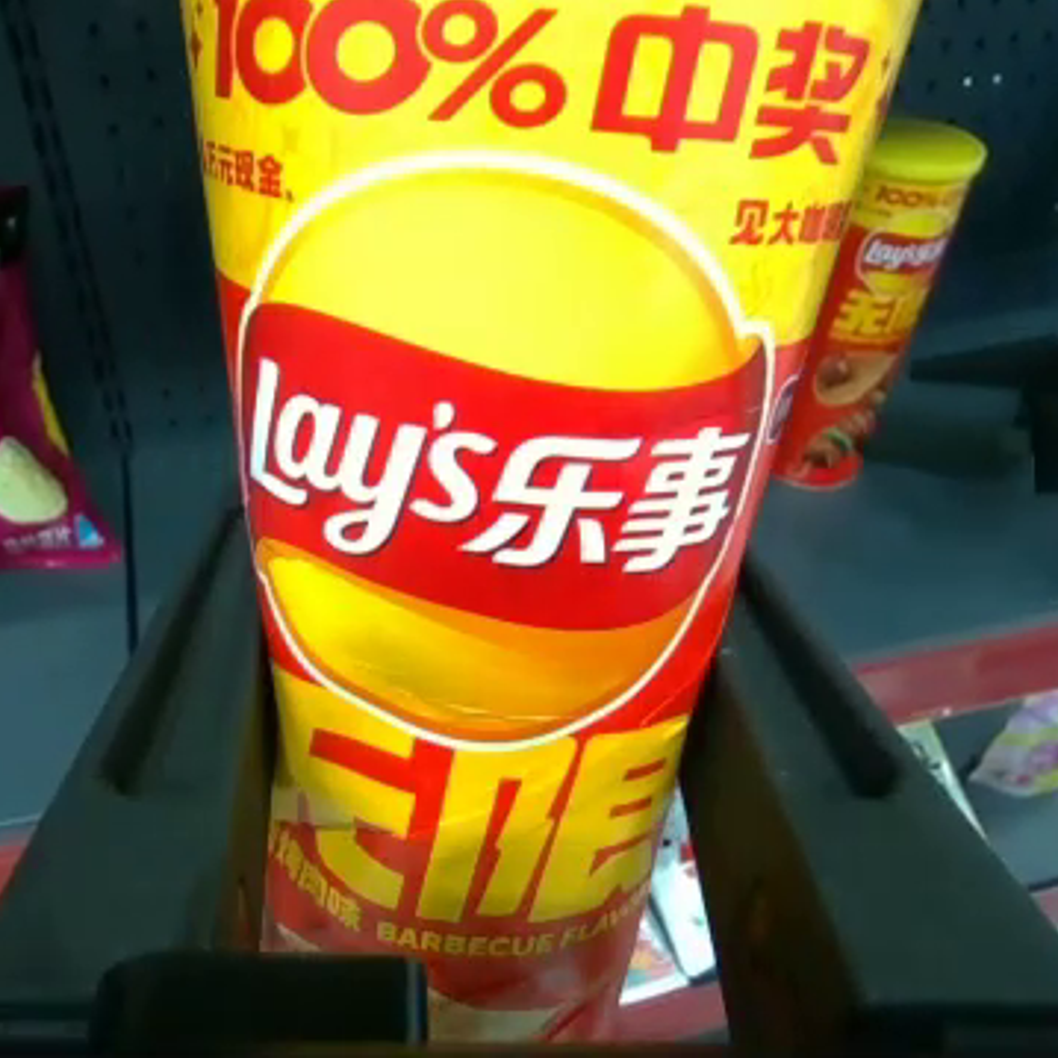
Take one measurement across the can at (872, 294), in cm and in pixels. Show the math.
Actual size ≈ 21.0 cm
Opposite edges: (796, 481), (942, 123)
Apparent size = √((942 − 796)² + (481 − 123)²) = 387 px
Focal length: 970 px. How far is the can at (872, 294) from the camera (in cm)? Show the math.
Distance from the camera = focal length × actual size / apparent size = 970 × 21.0 / 387 = 52.6 cm
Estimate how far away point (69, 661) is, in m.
0.508
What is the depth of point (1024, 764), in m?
0.902
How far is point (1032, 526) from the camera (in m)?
0.575
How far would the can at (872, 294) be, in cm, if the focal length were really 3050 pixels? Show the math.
Distance from the camera = focal length × actual size / apparent size = 3050 × 21.0 / 387 = 165.5 cm
